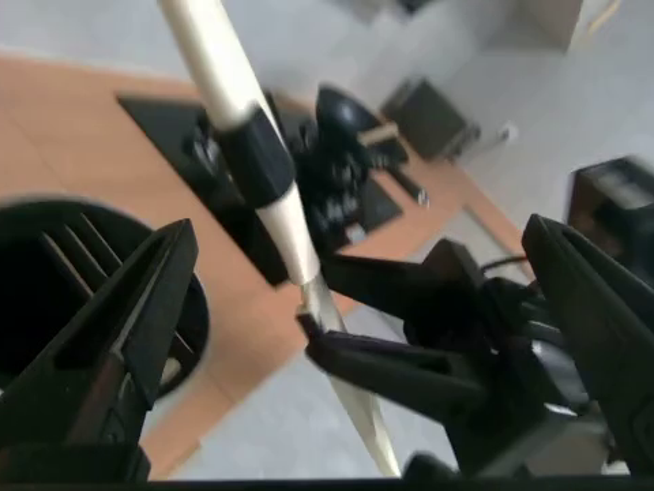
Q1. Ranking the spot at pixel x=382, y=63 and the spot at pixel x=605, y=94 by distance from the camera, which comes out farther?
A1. the spot at pixel x=605, y=94

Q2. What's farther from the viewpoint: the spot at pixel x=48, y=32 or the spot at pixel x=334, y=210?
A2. the spot at pixel x=334, y=210

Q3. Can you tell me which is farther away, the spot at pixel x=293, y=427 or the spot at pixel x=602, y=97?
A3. the spot at pixel x=602, y=97

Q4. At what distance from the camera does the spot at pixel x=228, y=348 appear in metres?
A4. 0.56 m

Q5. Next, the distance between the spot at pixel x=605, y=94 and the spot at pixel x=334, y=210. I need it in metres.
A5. 1.66 m

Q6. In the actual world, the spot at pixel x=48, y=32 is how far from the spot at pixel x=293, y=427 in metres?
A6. 1.39 m

